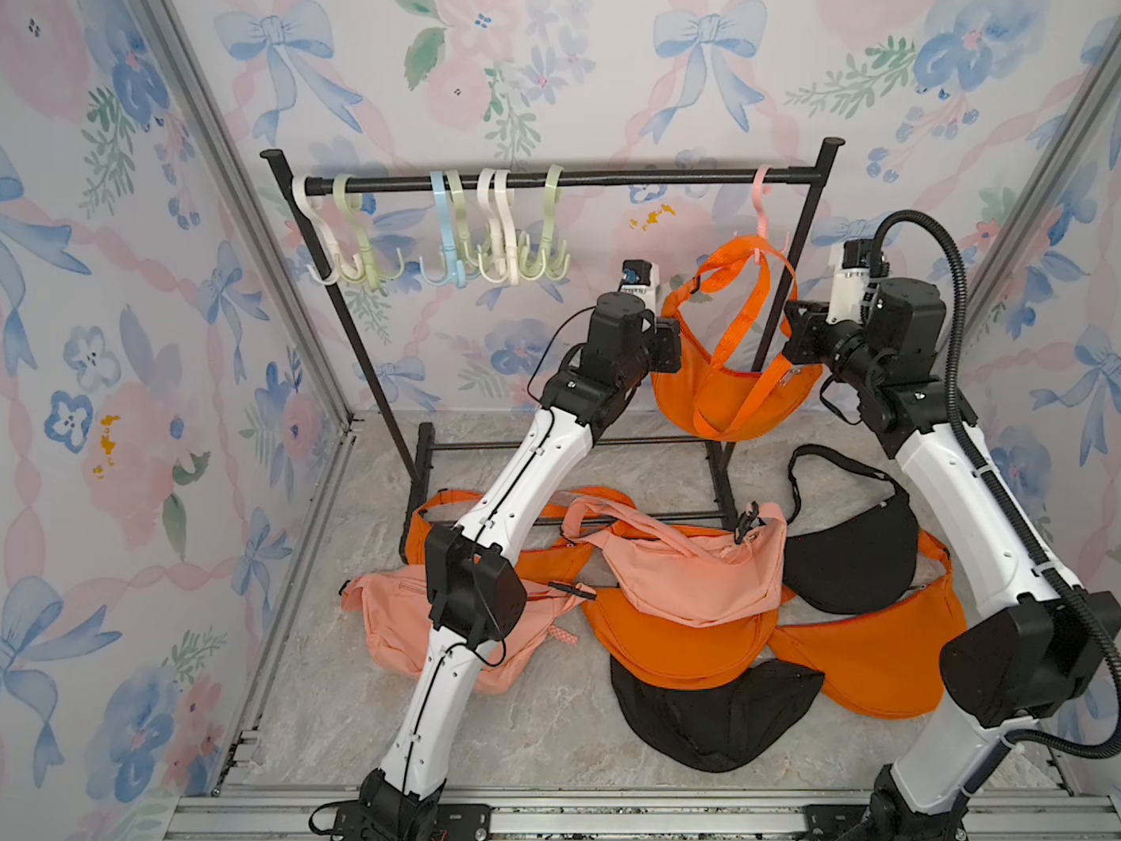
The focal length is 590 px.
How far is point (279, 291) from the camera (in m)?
1.005
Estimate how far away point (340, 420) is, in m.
1.250
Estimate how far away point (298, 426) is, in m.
1.110
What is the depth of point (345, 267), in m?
0.748
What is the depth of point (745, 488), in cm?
112.9
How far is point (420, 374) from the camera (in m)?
1.198
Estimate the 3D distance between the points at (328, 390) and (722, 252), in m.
0.819
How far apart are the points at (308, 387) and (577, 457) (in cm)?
74.4
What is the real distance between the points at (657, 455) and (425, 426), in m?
0.471
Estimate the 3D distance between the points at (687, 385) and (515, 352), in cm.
40.8
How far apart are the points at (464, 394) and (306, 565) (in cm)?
44.7
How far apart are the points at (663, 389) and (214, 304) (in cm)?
67.0
